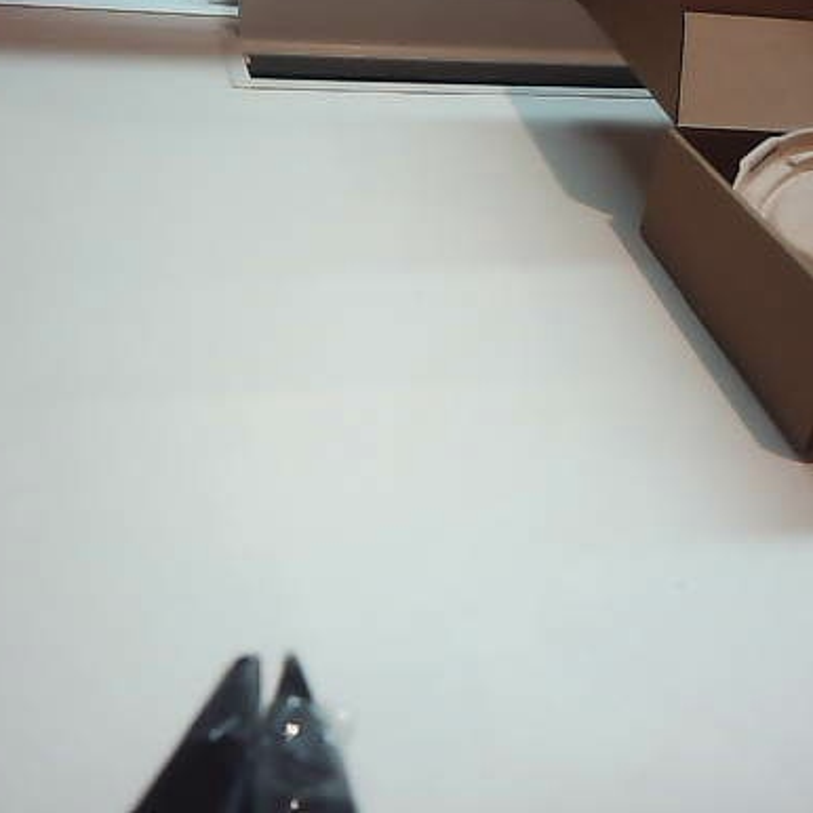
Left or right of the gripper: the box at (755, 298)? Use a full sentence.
The box at (755, 298) is positioned to the gripper's right.
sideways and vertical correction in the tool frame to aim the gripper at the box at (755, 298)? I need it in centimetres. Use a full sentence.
To line the gripper up with the box at (755, 298) in its own frame, it should move 17.7 centimetres to the right and 11.7 centimetres down.
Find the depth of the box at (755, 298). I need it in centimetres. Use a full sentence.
The camera depth at the box at (755, 298) is 41.5 centimetres.
